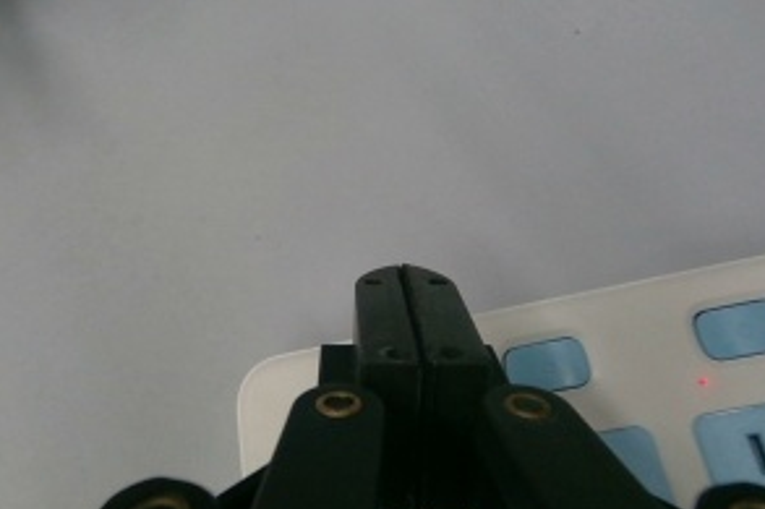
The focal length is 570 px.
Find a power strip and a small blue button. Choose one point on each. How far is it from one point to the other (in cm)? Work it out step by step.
Power strip: pixel (677, 353), depth ≈ 12.2 cm
Small blue button: pixel (742, 330), depth ≈ 12.1 cm
Difference in the image plane ≈ 1.4 cm
Depth difference = 12.2 - 12.1 = 0.1 cm
Straight-line distance = sqrt(difference in the image plane^2 + depth difference^2) = sqrt(1.4^2 + 0.1^2) = 1.4 cm
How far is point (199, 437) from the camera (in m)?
0.170
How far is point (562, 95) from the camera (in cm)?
18.1
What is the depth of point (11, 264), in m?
0.209
